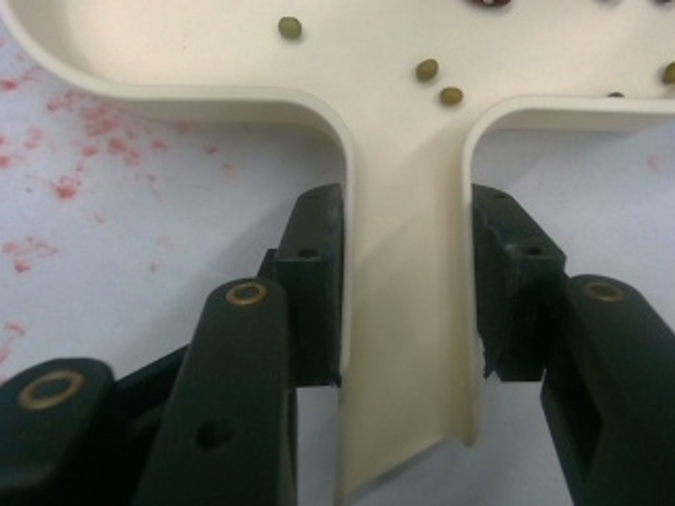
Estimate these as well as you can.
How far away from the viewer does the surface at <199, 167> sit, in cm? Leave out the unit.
12.0
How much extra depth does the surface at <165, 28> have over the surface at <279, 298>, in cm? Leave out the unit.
4.5
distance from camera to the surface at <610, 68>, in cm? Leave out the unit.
10.3
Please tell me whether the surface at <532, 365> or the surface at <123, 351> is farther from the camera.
surface at <123, 351>
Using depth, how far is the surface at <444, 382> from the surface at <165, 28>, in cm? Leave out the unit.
10.2
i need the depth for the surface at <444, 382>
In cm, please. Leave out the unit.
9.6
